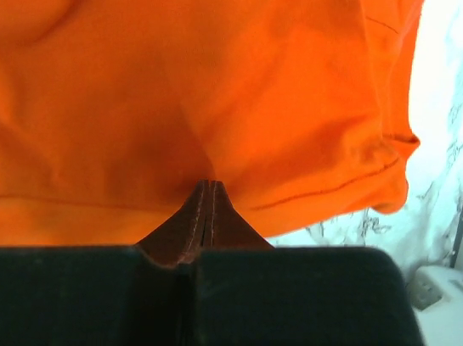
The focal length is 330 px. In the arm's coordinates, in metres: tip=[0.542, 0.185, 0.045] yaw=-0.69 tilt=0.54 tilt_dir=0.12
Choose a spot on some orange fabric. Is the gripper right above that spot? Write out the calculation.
Orange fabric: pixel (126, 70)
Going straight down, the gripper lands at: (200, 173)
Gap right in the image ≈ -0.027 m
Gap up in the image ≈ 0.052 m
Image right, in the arm's axes = (cos(yaw), sin(yaw)) = (cos(-0.69), sin(-0.69)) = (0.771, -0.637)
Image up, in the arm's axes = (-sin(yaw), cos(yaw)) = (0.637, 0.771)
Move = gap right × image right + gap up × image up = -0.027 × (0.771, -0.637) + 0.052 × (0.637, 0.771) = (0.012, 0.057) m
New position = tip + move = (0.542, 0.185) + (0.012, 0.057) = (0.554, 0.242) m
Distance to move = √(0.012² + 0.057²) = 0.058 m
Lined up (within 0.02 m)? 0.058 ≥ 0.02, so no
